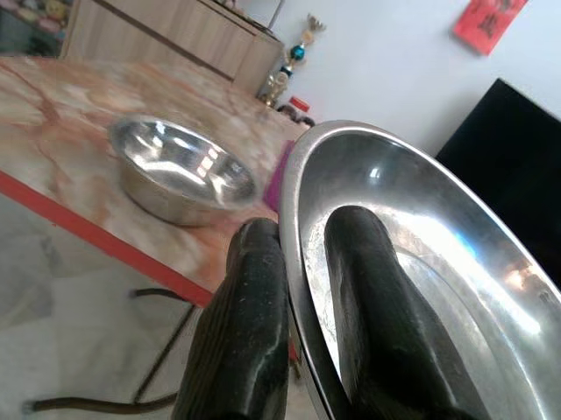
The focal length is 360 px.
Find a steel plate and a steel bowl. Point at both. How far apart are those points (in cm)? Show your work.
Steel plate: pixel (437, 263), depth: about 19.2 cm
Steel bowl: pixel (181, 167), depth: about 37.8 cm
Gap in the image plane: about 20.7 cm
Depth gap = 37.8 - 19.2 = 18.6 cm
Total distance = sqrt(gap in the image plane^2 + depth gap^2) = sqrt(20.7^2 + 18.6^2) = 27.8 cm
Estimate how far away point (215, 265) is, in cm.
31.9
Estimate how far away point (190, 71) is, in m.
0.917
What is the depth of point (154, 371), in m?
0.941
